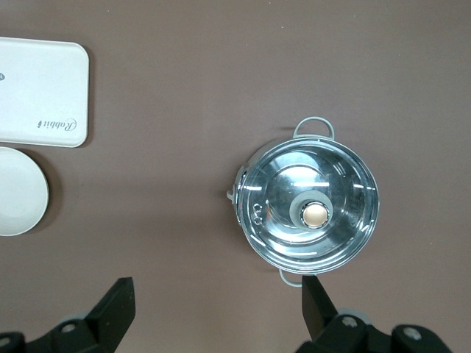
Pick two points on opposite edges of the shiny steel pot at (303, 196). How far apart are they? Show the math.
Real span ~ 24.0 cm
Edges: (250, 243), (363, 162)
Span in pixels = sqrt((363 - 250)**2 + (243 - 162)**2) = 139 px
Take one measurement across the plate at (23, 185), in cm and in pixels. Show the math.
Real span ~ 17.7 cm
Edges: (24, 154), (24, 232)
Span in pixels = 232 - 154 = 78 px
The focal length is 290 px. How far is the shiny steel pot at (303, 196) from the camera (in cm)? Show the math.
Distance = focal length * real span / span in pixels = 290 * 24.0 / 139 = 50.1 cm
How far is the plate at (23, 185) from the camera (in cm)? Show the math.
Distance = focal length * real span / span in pixels = 290 * 17.7 / 78 = 65.8 cm
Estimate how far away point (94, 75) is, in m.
0.609
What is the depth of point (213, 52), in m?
0.595
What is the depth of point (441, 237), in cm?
62.2
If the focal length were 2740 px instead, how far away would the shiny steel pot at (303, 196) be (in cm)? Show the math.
Distance = focal length * real span / span in pixels = 2740 * 24.0 / 139 = 473.1 cm
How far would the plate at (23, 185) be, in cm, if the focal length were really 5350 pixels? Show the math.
Distance = focal length * real span / span in pixels = 5350 * 17.7 / 78 = 1214.0 cm
